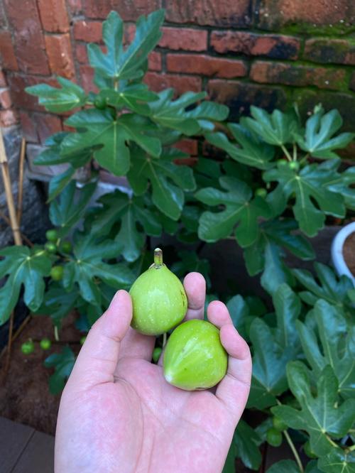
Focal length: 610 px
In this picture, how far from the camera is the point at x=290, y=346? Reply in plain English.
Roughly 3.7 feet.

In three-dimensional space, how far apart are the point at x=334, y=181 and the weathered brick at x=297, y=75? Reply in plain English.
Just about 1.0 feet.

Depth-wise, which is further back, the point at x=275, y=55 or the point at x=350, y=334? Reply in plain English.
the point at x=275, y=55

